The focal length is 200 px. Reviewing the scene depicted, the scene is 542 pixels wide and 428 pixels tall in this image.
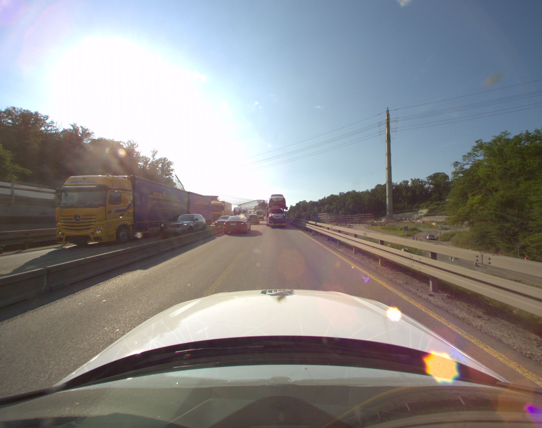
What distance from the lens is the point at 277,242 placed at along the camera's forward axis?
10776 millimetres

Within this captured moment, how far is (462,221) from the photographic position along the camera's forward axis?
51868 mm

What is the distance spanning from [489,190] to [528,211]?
21.9m

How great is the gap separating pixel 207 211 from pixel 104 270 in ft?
71.1

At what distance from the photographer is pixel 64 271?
14.7ft

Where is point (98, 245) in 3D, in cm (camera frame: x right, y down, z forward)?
(-968, 177, 1112)

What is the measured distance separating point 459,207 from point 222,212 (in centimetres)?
6295

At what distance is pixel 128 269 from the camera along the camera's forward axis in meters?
5.83

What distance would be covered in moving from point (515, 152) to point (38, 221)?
6779 cm

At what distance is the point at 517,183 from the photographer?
1410 inches

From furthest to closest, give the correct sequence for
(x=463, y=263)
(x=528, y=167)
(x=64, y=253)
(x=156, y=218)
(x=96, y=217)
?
(x=528, y=167), (x=463, y=263), (x=156, y=218), (x=96, y=217), (x=64, y=253)

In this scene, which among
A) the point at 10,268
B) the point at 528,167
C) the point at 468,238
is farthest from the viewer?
the point at 468,238

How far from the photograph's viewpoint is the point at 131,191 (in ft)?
41.0

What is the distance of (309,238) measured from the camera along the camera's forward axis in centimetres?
1238

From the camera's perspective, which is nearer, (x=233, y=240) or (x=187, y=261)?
(x=187, y=261)

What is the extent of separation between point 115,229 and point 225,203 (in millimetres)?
26084

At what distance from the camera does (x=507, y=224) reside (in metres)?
31.5

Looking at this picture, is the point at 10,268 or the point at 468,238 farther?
the point at 468,238

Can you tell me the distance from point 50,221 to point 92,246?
33.7 ft

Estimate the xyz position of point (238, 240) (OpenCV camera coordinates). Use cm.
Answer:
(-225, 164, 1241)

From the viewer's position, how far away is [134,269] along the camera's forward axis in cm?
585

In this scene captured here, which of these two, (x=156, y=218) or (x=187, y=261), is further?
(x=156, y=218)

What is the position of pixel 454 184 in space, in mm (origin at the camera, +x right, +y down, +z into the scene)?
(46535, -7332, 52394)
